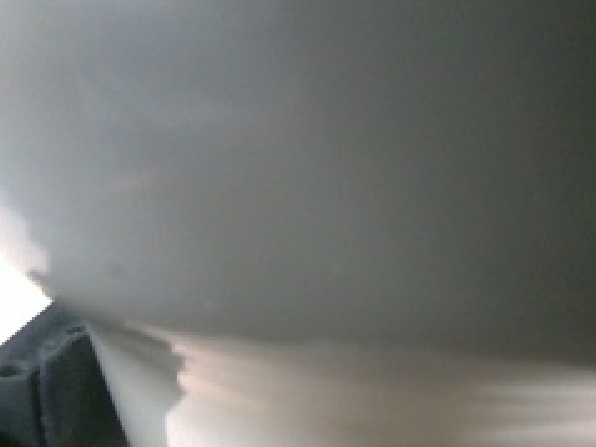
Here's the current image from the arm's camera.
Query: I'd like the distance from the camera to the surface at (48, 390). Report lengths in mm.
Result: 67 mm
Query: Estimate the camera's range to the surface at (265, 76). Report lengths in mm.
Result: 44 mm
Query: The surface at (347, 181) — depth? Report lengths in mm.
Result: 46 mm
Query: Between the surface at (385, 121) and the surface at (63, 313), which is further from where the shot was taken?
Result: the surface at (63, 313)
Query: Report the point-to-point distance between the surface at (258, 181) and the surface at (1, 310). Report lengths in mm.
Result: 256 mm
Query: How far away from the viewer does the surface at (1, 310) sit? Report lengths in mm.
Result: 261 mm
Query: What's the straight distance from the surface at (265, 76) over to the surface at (385, 121)? Report lengths in mm.
Result: 10 mm
Query: How far do you reckon the surface at (63, 313) is from the surface at (48, 390)? Report lengths in mm.
Result: 15 mm
